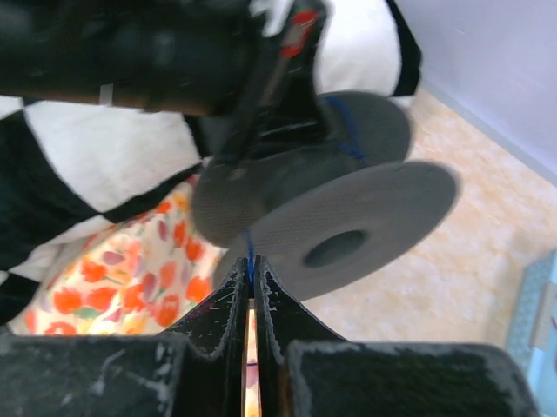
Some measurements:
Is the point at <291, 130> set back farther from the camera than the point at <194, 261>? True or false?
False
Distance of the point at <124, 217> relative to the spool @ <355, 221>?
33.6 cm
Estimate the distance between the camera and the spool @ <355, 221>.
24.7 cm
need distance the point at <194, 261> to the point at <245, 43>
36.4 cm
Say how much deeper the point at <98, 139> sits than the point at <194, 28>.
23.8 cm
